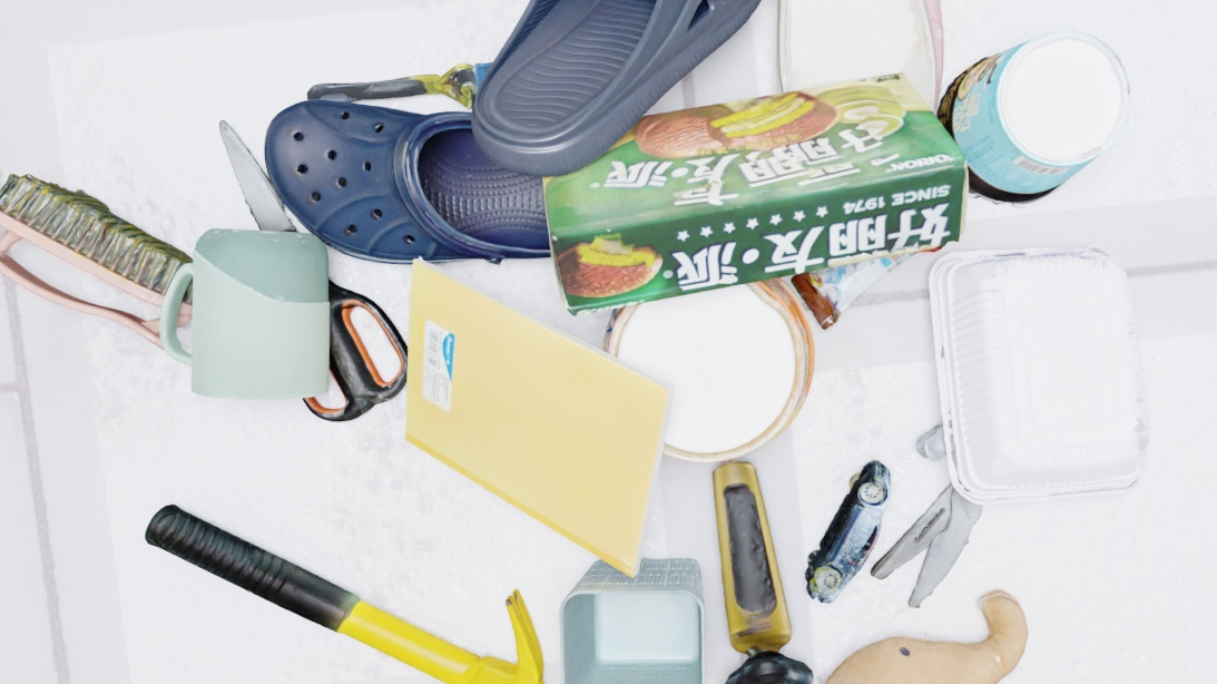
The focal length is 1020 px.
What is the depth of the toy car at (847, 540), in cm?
70.5
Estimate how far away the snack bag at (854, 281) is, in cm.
70.7
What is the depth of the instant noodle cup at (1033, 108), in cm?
65.2
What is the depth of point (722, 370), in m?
0.615
